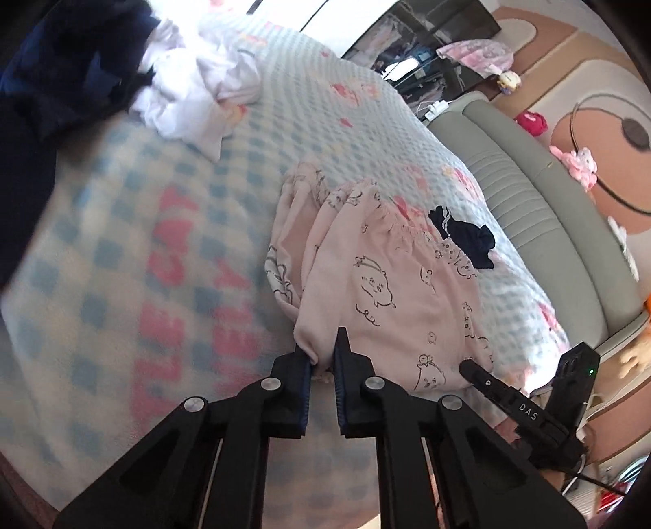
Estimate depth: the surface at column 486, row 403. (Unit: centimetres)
21.6
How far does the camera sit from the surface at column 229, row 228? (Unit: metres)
0.147
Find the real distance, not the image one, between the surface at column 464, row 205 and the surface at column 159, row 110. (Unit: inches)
28.8
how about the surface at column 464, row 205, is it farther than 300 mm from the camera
yes
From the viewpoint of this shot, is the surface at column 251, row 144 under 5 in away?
no
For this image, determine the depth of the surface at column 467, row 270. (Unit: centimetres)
28.2
